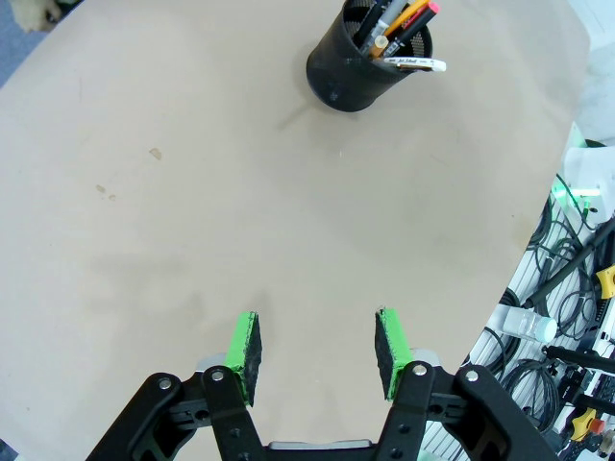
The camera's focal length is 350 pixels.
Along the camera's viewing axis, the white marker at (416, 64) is 22.6cm out.
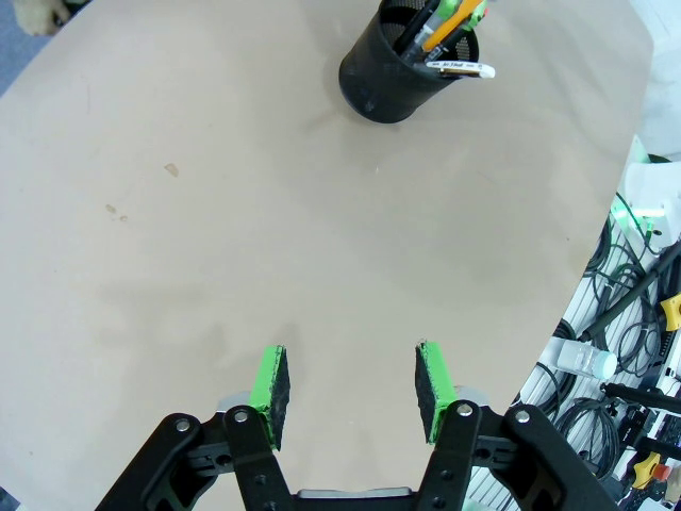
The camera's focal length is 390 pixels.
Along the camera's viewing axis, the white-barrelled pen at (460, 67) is 22.6cm out.
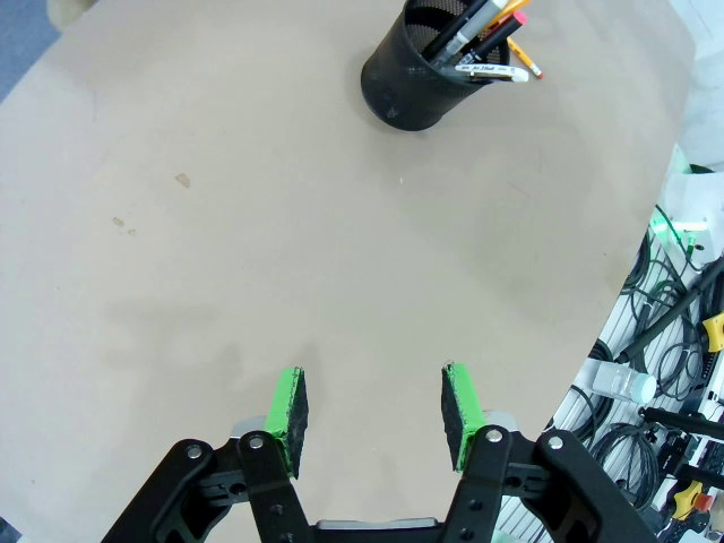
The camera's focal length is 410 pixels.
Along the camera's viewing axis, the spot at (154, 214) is 27.2cm out.
